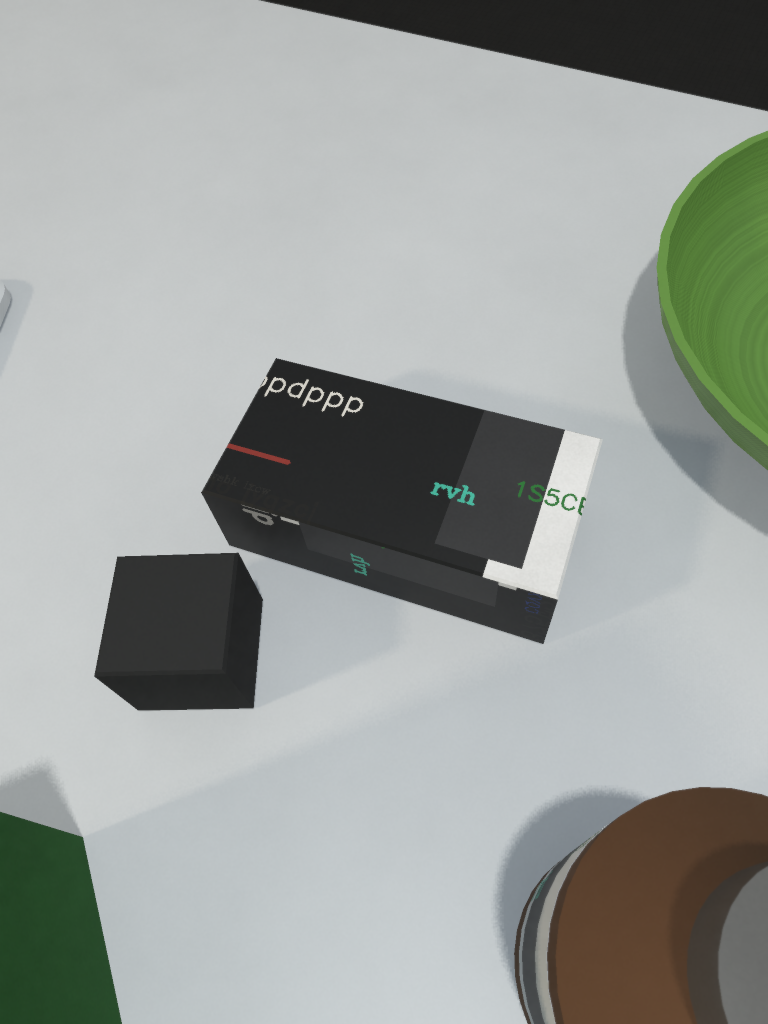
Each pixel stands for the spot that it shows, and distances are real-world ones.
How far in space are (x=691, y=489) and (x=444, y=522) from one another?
9.4 centimetres

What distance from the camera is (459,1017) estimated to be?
7.24 inches

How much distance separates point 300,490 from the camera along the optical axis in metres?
0.220

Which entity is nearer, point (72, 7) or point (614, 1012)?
point (614, 1012)

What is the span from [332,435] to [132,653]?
0.274 ft

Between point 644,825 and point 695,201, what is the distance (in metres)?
0.220

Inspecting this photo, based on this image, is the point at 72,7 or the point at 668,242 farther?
the point at 72,7

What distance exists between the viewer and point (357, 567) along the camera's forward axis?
9.00 inches

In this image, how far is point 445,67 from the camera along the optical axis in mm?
378

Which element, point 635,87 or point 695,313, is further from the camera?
point 635,87

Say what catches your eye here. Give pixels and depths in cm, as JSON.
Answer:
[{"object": "cube", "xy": [181, 632], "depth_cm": 20.1}]

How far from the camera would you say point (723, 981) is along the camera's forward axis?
0.283ft

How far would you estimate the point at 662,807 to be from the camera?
0.126m

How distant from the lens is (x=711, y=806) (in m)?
0.123

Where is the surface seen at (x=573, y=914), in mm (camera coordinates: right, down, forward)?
(30, 63, 120)

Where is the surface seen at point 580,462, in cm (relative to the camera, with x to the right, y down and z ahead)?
(5.6, -1.4, 21.8)

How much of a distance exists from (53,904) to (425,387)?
19.4cm

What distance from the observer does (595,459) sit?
0.218m
